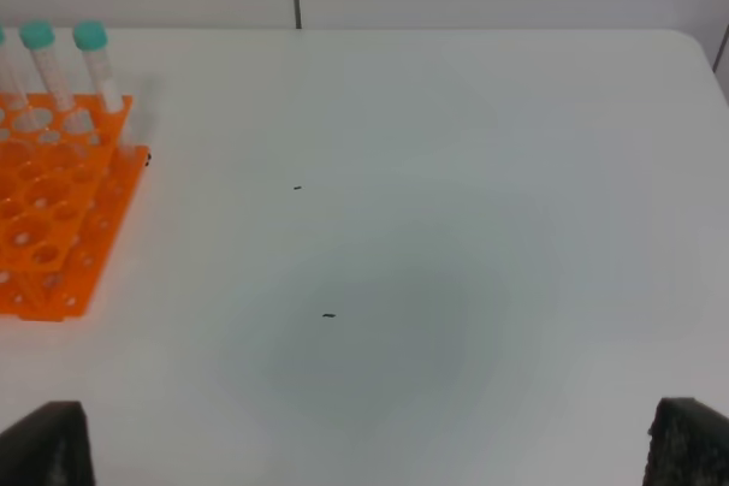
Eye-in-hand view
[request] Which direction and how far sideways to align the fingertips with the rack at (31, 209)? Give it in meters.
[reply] Best guess: 0.199 m left.
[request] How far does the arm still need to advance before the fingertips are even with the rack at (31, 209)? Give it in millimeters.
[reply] Approx. 344 mm.
